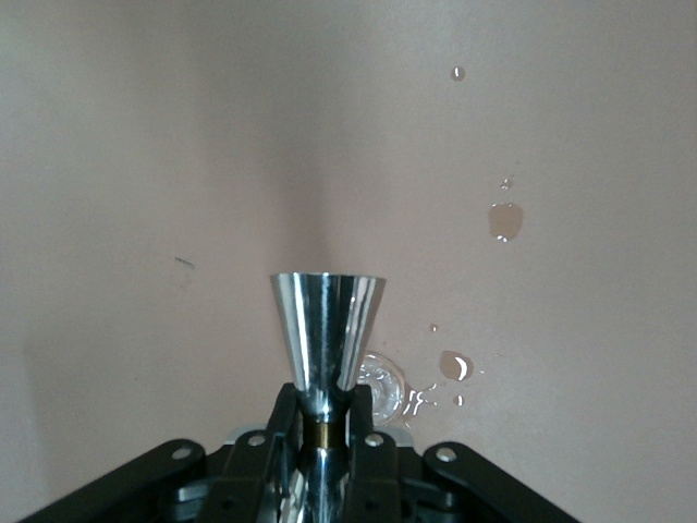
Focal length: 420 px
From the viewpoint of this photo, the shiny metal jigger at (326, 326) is 13.1cm away.
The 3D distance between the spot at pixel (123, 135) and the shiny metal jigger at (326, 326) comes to 32.8cm.
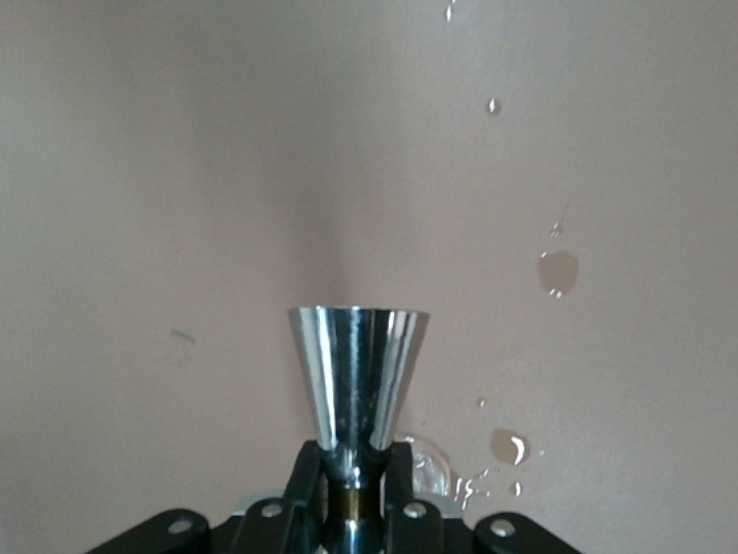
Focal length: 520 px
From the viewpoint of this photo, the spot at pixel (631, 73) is 34.0cm away.
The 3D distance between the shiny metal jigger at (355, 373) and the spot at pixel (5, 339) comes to 38.8cm.
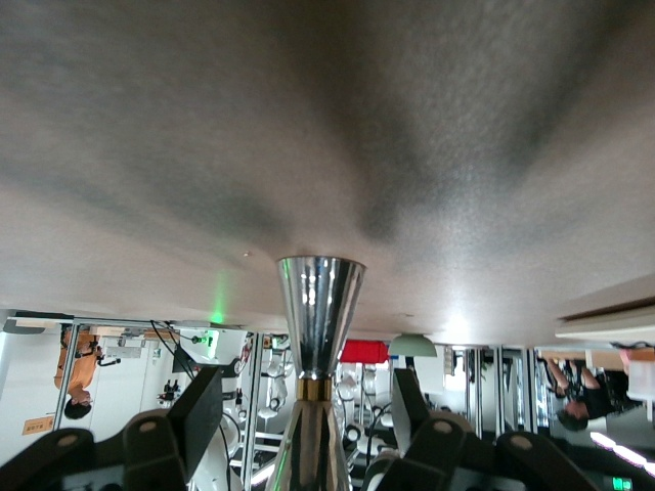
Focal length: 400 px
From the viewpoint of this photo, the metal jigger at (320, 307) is 15.8cm away.
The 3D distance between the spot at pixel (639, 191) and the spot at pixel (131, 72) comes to 9.7cm.
